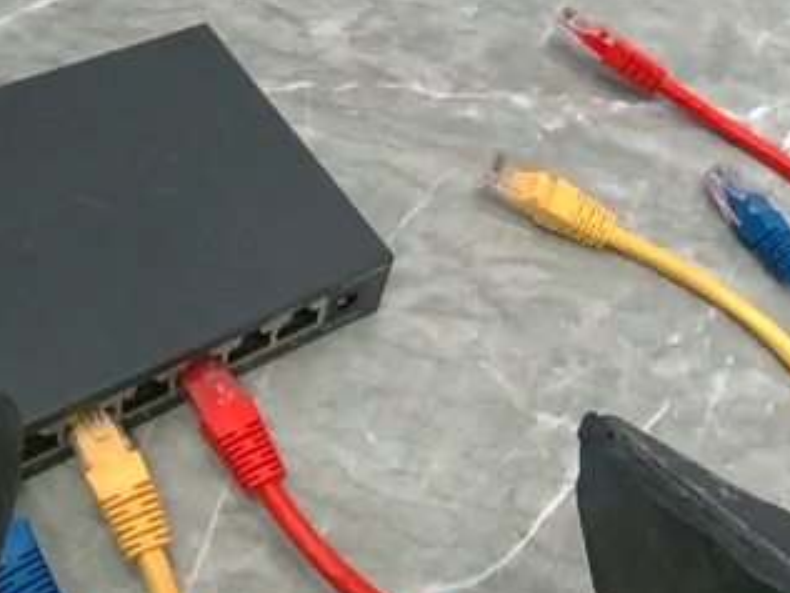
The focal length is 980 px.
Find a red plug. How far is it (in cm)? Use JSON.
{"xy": [233, 431], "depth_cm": 23.0}
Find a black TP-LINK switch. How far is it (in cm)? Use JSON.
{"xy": [73, 231], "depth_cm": 24.5}
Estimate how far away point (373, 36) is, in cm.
34.1
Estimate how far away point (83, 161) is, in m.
0.257
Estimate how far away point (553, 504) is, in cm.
24.9
